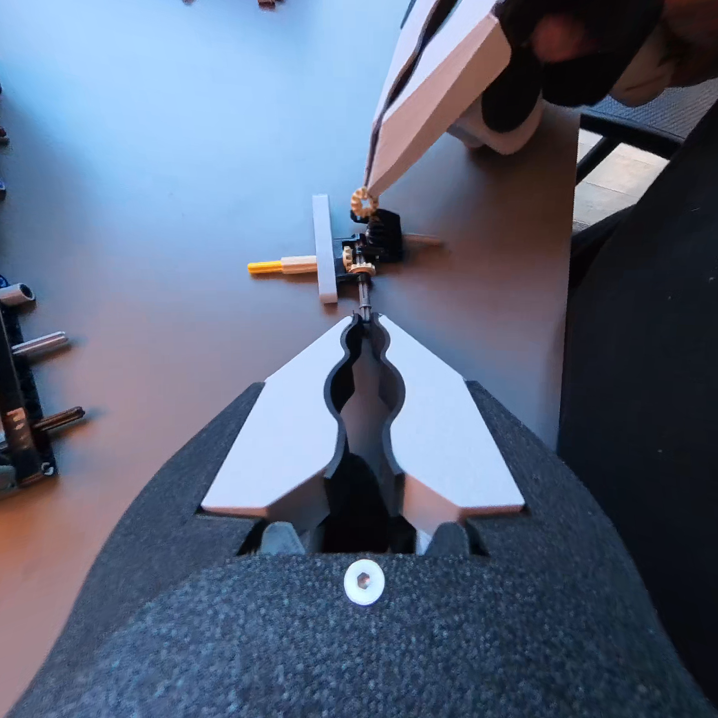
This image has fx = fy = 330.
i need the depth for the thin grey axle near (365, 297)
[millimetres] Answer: 149 mm
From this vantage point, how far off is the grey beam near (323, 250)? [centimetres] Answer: 15.1 cm
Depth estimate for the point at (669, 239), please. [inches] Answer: 5.3 in
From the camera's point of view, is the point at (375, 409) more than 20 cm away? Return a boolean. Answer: false
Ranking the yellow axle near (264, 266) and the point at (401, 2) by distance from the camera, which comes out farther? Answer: the point at (401, 2)
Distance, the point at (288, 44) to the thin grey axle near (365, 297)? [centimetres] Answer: 16.3 cm
